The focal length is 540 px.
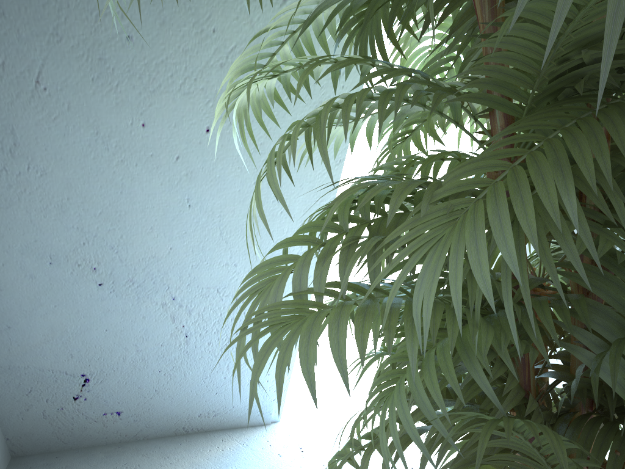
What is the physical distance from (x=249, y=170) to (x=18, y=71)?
2.01 ft

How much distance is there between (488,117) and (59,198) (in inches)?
47.5

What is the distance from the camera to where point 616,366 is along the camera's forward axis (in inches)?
18.6

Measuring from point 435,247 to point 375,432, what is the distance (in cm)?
46

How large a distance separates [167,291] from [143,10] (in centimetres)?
91

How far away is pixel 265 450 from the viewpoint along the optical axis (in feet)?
7.34

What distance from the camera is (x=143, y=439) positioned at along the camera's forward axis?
2.34 m

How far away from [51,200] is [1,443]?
3.85 ft

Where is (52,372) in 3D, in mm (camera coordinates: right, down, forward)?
(-919, 489, 1915)

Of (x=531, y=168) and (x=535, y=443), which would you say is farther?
(x=535, y=443)

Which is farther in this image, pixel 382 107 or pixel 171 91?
pixel 171 91

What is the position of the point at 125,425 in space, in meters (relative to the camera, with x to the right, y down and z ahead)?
(-0.77, 0.79, 2.24)

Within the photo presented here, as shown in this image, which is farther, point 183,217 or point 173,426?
point 173,426

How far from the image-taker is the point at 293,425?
248 centimetres

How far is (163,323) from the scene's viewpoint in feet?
6.18

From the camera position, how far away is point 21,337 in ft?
5.79

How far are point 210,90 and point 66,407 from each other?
4.65ft

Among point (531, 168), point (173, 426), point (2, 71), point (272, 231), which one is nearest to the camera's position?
point (531, 168)

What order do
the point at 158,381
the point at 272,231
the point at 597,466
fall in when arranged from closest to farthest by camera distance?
the point at 597,466 < the point at 272,231 < the point at 158,381

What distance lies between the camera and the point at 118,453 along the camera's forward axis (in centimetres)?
222

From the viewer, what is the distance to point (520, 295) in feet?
1.93

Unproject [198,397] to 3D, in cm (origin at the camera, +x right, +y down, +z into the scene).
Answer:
(-47, 67, 223)

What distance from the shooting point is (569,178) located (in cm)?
44
